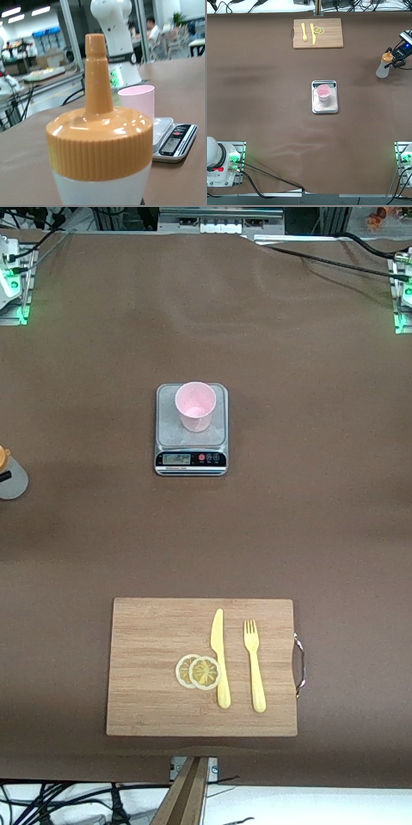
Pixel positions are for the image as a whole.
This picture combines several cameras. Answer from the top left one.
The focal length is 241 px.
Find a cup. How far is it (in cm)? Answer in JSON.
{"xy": [136, 100], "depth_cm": 46.5}
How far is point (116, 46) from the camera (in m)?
1.028
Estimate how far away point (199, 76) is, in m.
1.047
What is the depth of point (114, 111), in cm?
10.7
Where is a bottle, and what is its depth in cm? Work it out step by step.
Location: (102, 178)
Opposite edges: (48, 151), (152, 151)
Size in pixels = 152 - 48 = 104 px
True size ~ 4.4 cm
Depth = focal length * true size / size in pixels = 241 * 4.4 / 104 = 10.2 cm
